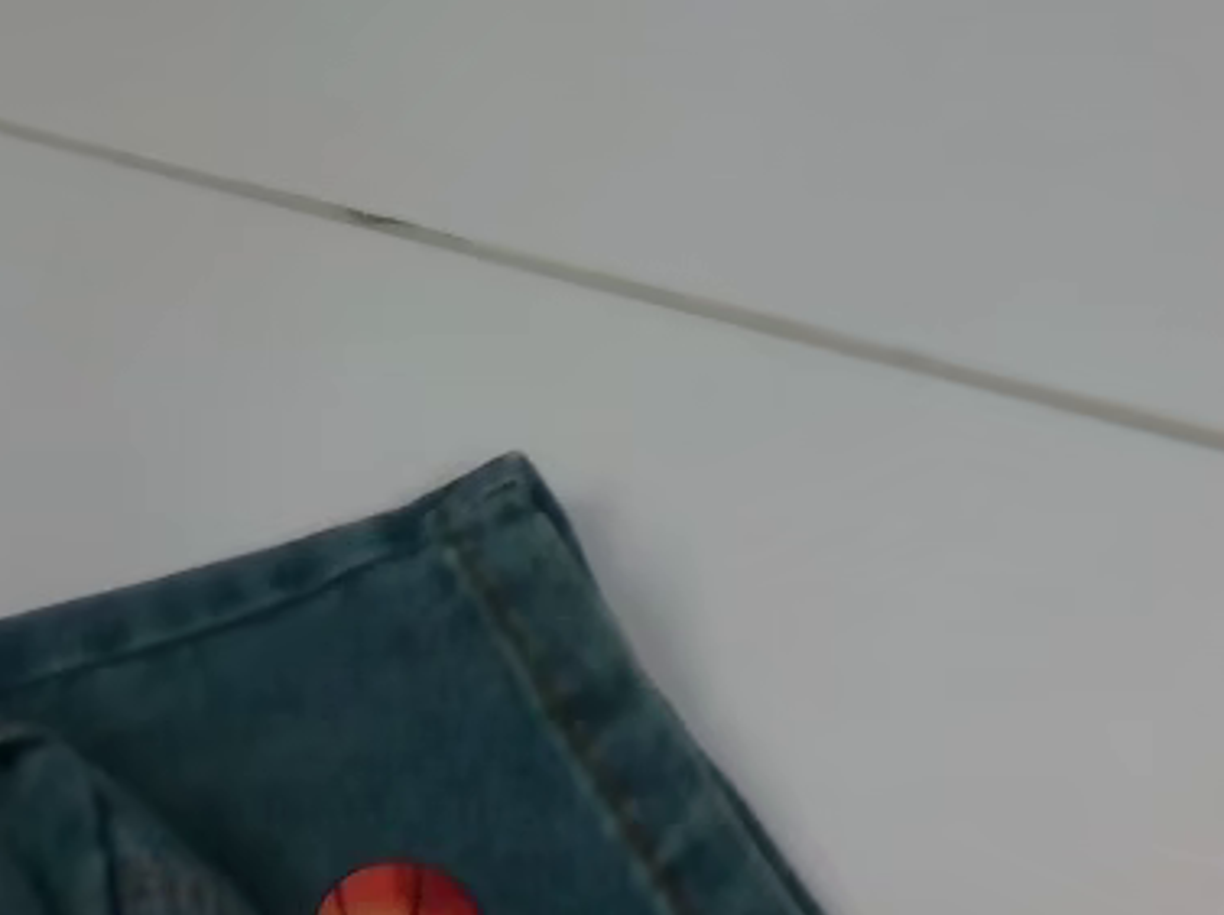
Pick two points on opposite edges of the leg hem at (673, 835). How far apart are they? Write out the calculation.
True span ≈ 2.0 cm
Opposite edges: (633, 862), (733, 796)
Apparent span = sqrt((733 - 633)^2 + (862 - 796)^2) = 120 px
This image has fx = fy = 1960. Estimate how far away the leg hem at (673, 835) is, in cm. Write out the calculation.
Distance from the camera = focal length * true span / apparent span = 1960 * 2.0 / 120 = 32.7 cm
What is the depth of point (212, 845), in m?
0.320
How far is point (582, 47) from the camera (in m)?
0.470
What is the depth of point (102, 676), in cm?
34.3
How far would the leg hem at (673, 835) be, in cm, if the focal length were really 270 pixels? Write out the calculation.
Distance from the camera = focal length * true span / apparent span = 270 * 2.0 / 120 = 4.5 cm
